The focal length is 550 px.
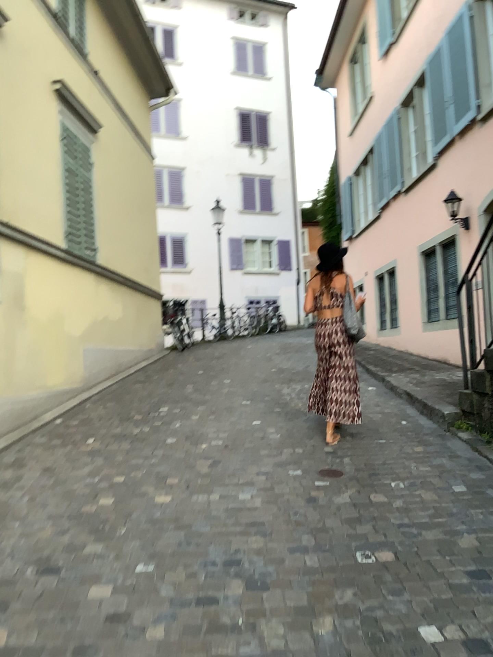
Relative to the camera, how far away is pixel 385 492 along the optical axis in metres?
3.45

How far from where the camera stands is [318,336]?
477 cm

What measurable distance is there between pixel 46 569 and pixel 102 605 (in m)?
0.45

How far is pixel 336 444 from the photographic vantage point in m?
4.43

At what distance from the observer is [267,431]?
4.87 m

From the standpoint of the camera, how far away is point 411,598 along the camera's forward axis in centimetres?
235

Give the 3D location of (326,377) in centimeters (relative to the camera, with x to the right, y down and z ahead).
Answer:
(69, 48, 474)

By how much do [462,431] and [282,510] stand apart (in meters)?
2.12

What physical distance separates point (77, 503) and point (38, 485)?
0.48m

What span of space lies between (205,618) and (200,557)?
489 millimetres

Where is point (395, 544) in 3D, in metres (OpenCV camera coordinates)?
(0.76, 1.14, 2.81)

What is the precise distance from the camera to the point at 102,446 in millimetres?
4484

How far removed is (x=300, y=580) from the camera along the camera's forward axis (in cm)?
250

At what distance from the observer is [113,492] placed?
11.6 ft

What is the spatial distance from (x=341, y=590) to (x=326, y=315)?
264 cm

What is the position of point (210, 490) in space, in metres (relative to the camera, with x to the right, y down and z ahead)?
(-0.23, 1.09, 3.56)

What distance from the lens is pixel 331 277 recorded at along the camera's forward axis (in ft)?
15.4
